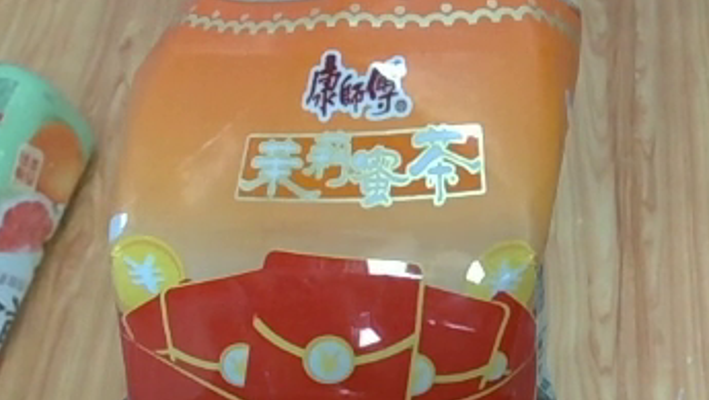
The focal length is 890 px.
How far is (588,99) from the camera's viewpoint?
0.46 meters

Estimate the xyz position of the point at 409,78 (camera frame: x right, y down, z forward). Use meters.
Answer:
(0.005, -0.011, 0.085)

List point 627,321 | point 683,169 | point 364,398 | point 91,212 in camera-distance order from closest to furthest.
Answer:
point 364,398, point 627,321, point 683,169, point 91,212

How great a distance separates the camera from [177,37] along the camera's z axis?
0.09 metres

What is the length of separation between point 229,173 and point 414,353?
24 millimetres

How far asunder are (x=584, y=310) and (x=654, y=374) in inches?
1.63

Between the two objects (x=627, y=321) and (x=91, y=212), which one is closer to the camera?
(x=627, y=321)

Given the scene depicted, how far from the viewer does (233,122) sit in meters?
0.09

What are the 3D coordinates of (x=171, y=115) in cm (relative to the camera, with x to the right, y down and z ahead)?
(-1.8, -0.8, 8.9)

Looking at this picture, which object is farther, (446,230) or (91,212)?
(91,212)

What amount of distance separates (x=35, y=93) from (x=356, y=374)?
429mm

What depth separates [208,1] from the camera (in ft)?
0.32

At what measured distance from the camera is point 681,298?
1.266 ft

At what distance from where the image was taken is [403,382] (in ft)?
0.26

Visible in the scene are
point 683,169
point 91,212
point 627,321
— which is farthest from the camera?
point 91,212

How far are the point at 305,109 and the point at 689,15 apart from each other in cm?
42.9

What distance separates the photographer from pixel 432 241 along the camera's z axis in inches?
3.16

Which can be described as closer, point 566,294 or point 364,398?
point 364,398

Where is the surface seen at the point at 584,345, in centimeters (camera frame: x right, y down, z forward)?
(10.1, 6.4, 38.6)

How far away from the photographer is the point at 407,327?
0.261 feet

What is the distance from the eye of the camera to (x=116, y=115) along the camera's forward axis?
21.35 inches

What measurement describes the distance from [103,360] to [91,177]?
0.397ft

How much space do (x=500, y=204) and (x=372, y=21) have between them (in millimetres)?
23
